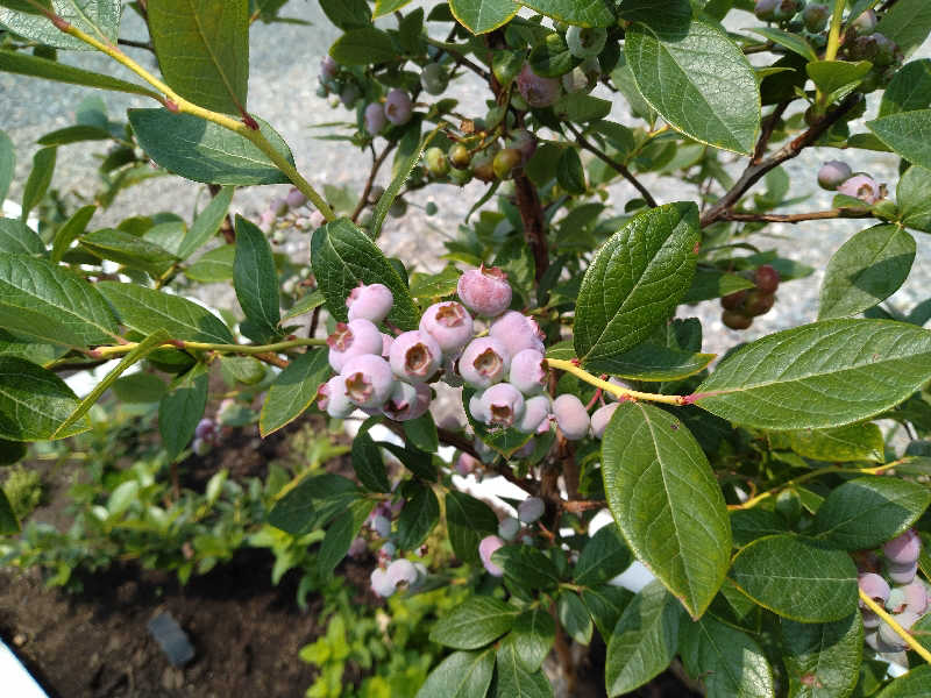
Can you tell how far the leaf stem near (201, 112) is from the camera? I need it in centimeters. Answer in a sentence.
Measured from the camera, the leaf stem near (201, 112) is 17.9 centimeters away.
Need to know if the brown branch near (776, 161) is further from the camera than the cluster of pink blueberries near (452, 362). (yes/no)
Yes
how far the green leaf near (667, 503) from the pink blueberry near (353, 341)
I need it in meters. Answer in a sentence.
Measured point to point, the green leaf near (667, 503) and the pink blueberry near (353, 341) are 0.074 meters apart.
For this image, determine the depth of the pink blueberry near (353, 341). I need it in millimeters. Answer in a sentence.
The camera is separated from the pink blueberry near (353, 341) by 167 millimeters.
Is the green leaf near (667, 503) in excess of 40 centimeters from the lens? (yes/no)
No
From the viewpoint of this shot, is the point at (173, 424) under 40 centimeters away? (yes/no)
Yes
